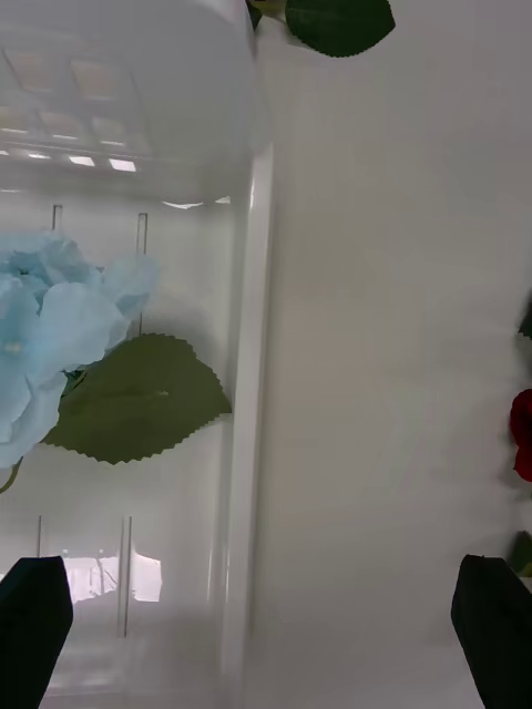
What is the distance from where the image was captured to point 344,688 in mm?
291

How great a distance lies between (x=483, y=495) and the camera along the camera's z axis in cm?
30.3

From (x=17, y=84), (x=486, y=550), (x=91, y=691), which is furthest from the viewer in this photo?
(x=486, y=550)

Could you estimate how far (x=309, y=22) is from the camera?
0.268m

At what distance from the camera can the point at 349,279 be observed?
0.284 metres

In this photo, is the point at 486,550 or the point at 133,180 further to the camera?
the point at 486,550

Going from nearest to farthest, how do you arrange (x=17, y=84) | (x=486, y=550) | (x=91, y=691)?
(x=17, y=84) < (x=91, y=691) < (x=486, y=550)

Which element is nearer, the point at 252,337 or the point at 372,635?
the point at 252,337

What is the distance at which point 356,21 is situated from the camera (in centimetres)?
27.2

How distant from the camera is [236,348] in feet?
0.816

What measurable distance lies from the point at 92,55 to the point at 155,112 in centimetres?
3.9

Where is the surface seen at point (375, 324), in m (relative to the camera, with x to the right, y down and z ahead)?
(0.073, -0.020, 0.287)

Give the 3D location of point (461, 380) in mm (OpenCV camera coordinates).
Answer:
(136, 18, 298)

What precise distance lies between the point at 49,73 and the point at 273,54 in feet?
0.486

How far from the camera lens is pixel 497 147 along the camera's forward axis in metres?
0.297

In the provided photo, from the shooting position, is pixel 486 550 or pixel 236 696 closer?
pixel 236 696

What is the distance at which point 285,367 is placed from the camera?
0.279 meters

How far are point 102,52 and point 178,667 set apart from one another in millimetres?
335

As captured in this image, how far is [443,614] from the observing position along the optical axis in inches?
11.84

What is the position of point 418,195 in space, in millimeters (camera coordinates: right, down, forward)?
(103, -107, 290)

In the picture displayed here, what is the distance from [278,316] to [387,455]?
0.390 feet

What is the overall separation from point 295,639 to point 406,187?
30.9 centimetres

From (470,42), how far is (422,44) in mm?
35
